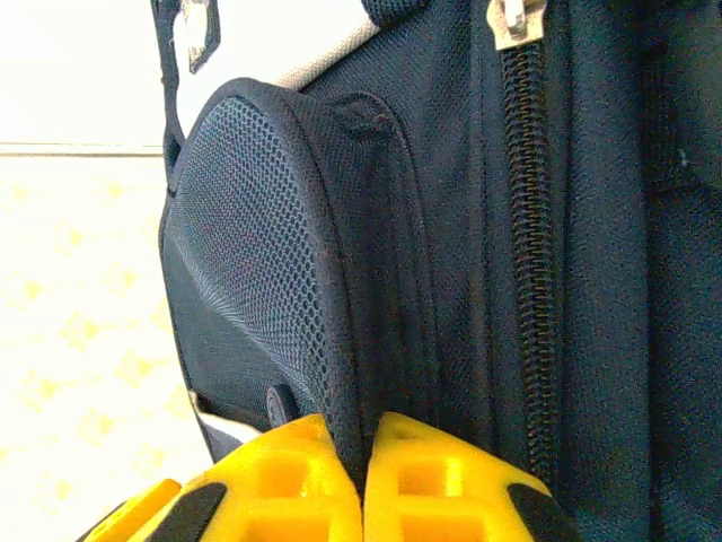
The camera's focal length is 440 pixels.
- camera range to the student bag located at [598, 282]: 8.8 centimetres.
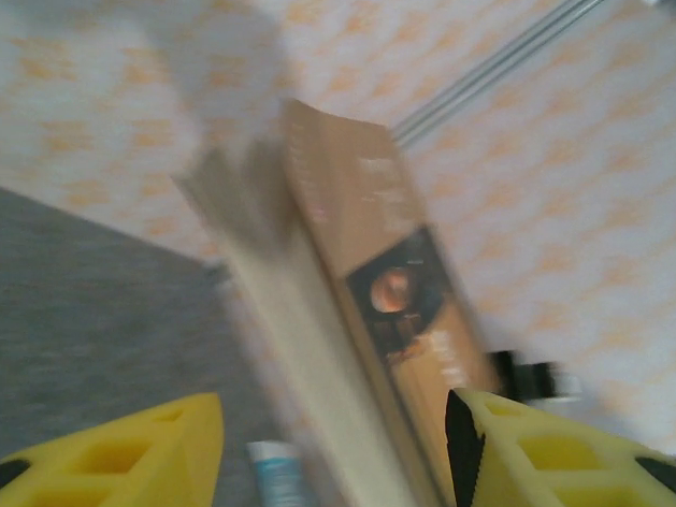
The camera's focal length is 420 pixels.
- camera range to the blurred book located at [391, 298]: 18.2 centimetres.
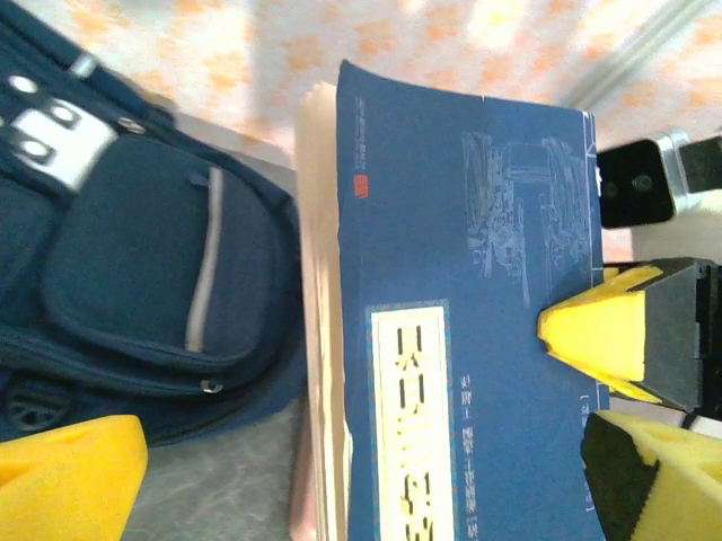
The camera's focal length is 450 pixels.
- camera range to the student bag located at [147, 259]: 33.7 centimetres.
